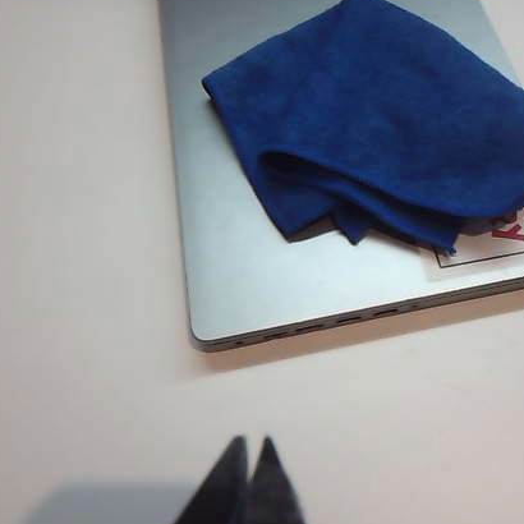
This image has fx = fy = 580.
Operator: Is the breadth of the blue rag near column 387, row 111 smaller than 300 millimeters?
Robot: yep
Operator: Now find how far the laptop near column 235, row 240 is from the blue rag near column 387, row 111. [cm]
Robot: My estimate is 11.5 centimeters.
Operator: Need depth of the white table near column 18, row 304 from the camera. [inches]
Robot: Around 13.7 inches.
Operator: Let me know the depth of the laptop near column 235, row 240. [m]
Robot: The depth is 0.335 meters.
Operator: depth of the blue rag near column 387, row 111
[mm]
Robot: Roughly 334 millimeters from the viewpoint.
